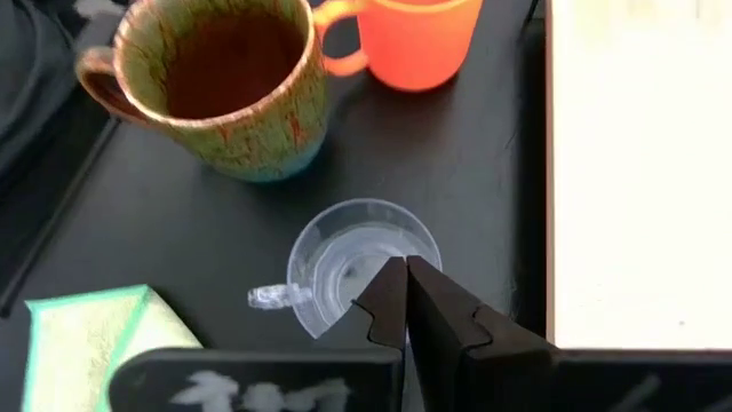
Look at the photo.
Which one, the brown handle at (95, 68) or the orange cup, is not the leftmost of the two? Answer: The orange cup.
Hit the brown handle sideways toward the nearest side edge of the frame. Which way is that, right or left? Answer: Left.
